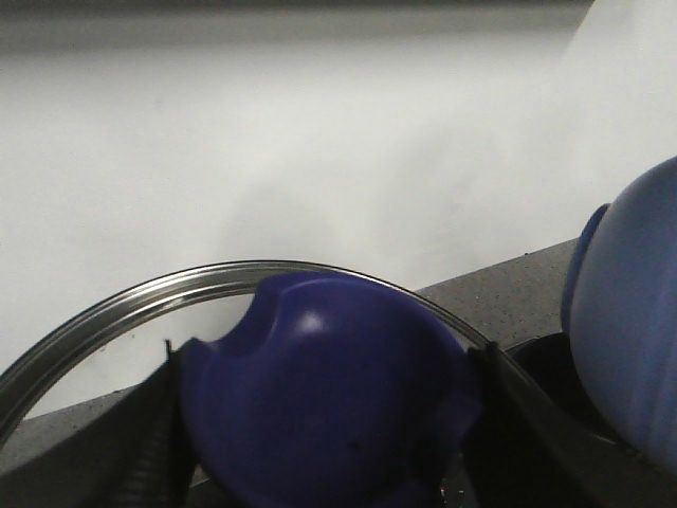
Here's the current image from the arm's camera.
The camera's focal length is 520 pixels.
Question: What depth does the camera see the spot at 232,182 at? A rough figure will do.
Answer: Depth: 352 mm.

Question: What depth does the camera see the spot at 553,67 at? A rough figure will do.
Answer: Depth: 457 mm.

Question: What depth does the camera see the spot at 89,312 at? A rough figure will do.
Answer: Depth: 165 mm.

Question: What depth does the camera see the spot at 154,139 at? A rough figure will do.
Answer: Depth: 309 mm.

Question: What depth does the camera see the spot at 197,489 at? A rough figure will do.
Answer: Depth: 105 mm.

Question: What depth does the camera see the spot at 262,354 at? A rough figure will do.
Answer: Depth: 109 mm.

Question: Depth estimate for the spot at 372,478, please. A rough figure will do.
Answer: Roughly 97 mm from the viewpoint.

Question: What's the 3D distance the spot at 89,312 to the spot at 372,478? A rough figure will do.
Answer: The distance is about 110 mm.

